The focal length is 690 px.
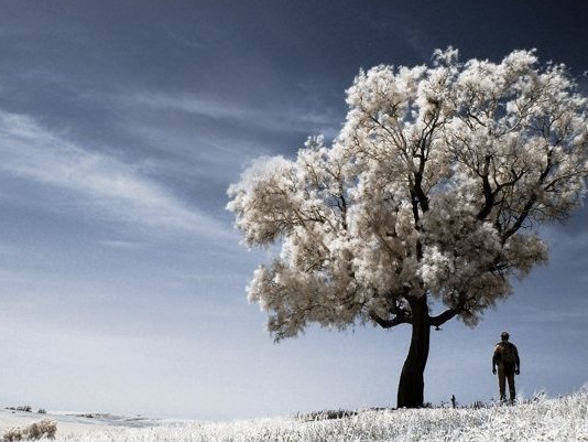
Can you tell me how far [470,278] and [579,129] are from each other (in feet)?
15.2

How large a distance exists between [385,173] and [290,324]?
468 cm

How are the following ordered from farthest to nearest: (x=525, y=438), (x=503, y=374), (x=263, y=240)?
1. (x=263, y=240)
2. (x=503, y=374)
3. (x=525, y=438)

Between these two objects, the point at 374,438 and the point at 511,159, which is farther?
the point at 511,159

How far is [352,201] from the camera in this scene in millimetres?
18436

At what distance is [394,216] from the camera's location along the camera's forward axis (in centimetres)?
1769

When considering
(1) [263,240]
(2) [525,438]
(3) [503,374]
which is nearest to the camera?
(2) [525,438]

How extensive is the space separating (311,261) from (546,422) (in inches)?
335

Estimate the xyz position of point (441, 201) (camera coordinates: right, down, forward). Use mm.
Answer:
(3580, -488, 16837)

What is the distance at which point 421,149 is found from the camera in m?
18.2

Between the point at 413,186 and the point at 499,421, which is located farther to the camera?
the point at 413,186

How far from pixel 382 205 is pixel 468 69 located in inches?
155

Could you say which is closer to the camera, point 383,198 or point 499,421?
point 499,421

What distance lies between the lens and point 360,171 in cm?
1847

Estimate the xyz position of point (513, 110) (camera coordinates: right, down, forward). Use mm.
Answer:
(5560, -2792, 17452)

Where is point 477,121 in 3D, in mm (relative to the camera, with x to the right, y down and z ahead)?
(4682, -2535, 17599)

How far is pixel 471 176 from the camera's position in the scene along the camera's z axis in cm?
1821

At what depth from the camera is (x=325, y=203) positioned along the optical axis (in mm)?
19111

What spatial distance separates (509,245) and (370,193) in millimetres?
3736

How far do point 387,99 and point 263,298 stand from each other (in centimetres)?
609

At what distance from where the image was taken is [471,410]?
1403 cm

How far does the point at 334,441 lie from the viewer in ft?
38.7

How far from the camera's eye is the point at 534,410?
41.2 ft
